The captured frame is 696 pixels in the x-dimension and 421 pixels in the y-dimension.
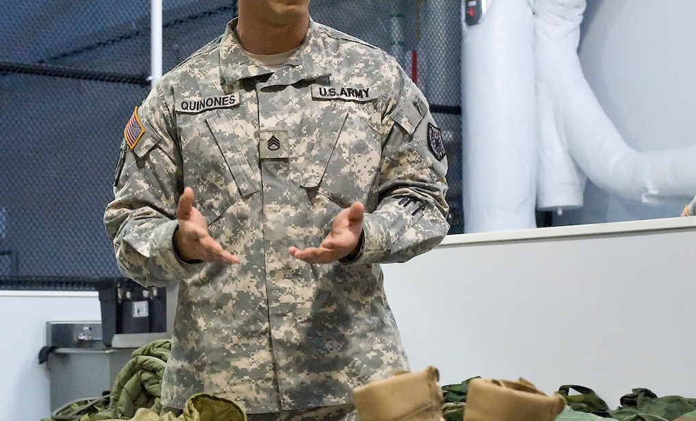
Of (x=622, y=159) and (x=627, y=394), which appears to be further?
(x=622, y=159)

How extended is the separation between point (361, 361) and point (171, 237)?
1.33ft

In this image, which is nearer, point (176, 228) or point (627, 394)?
point (176, 228)

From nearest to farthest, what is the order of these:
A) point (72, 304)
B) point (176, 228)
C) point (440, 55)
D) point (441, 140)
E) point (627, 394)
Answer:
1. point (176, 228)
2. point (441, 140)
3. point (627, 394)
4. point (72, 304)
5. point (440, 55)

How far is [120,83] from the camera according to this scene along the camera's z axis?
577cm

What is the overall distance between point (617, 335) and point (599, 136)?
315 cm

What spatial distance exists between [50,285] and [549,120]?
2.73 metres

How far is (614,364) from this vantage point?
137 inches

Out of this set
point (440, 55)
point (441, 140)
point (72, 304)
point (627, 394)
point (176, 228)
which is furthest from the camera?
point (440, 55)

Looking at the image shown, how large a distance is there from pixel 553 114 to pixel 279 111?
479 cm

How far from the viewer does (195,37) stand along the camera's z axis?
21.7 ft

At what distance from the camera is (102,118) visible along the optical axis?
6.80m

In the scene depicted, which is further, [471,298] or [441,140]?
[471,298]

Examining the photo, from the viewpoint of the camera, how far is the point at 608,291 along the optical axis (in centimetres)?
352

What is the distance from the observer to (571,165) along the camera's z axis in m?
6.67

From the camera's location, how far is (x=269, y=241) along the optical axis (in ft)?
6.78

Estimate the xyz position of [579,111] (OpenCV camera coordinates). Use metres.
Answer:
(1.19, -0.51, 6.60)

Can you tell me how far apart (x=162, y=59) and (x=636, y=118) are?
257 cm

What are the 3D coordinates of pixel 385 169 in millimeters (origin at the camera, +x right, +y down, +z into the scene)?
(64, -69, 2157)

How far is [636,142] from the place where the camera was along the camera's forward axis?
6.94 meters

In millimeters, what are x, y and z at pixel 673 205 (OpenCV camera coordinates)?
(1647, -26, 6444)

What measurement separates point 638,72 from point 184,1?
2.55 meters

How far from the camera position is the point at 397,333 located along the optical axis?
2.15 m
